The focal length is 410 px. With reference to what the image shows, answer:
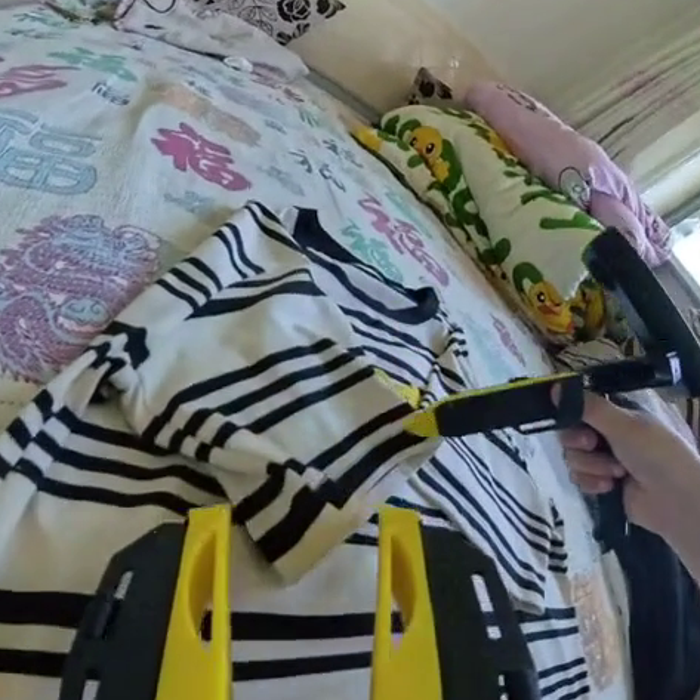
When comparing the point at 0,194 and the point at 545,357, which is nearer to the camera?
the point at 0,194

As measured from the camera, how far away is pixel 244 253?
390 mm

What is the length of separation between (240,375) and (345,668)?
0.211 metres

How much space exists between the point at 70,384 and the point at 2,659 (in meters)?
0.145

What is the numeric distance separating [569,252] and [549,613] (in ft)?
3.540

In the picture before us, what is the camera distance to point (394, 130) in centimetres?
155.9

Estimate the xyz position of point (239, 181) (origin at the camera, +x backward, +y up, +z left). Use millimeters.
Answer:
(-564, 242, 144)

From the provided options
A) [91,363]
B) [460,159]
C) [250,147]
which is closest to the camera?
[91,363]

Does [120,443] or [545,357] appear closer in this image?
[120,443]

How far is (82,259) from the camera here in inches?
11.35

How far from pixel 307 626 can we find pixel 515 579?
0.286 metres

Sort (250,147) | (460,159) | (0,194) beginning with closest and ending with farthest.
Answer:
(0,194)
(250,147)
(460,159)

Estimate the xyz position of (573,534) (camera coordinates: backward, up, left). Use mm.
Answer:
(-624, -290, -403)

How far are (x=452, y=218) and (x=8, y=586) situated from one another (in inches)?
59.50

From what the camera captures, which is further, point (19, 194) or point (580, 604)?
point (580, 604)

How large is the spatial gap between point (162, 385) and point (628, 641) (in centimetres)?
94.0

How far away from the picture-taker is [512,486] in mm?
496

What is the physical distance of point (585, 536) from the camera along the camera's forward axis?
672 mm

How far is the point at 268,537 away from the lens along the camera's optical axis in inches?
8.54

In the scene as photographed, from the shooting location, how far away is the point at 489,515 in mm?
415

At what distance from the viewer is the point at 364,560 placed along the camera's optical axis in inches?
10.64

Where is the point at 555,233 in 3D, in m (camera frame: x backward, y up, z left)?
(-1.222, 0.391, -0.619)

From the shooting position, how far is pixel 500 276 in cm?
139.5
